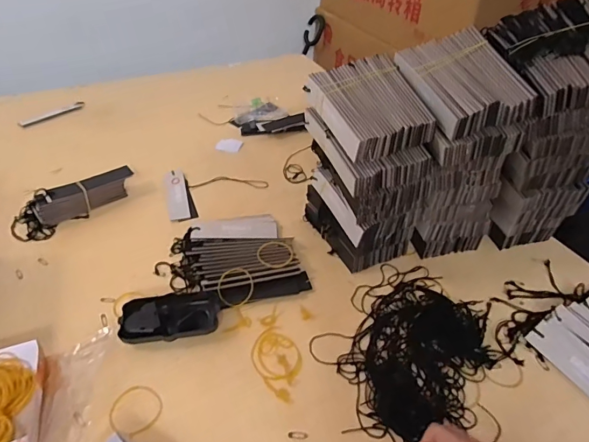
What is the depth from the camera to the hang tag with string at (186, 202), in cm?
71.7
